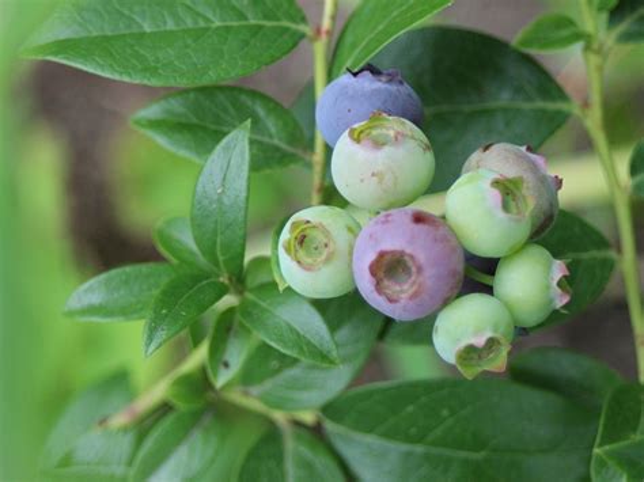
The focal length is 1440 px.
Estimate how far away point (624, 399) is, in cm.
19.6
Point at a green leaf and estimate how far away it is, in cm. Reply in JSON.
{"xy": [474, 94], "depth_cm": 22.2}
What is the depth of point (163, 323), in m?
0.183
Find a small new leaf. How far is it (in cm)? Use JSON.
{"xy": [224, 204], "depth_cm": 19.3}
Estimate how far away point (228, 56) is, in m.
0.202
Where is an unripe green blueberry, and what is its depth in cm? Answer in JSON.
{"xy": [382, 163], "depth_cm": 16.5}
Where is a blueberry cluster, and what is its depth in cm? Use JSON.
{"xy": [424, 239], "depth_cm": 15.9}
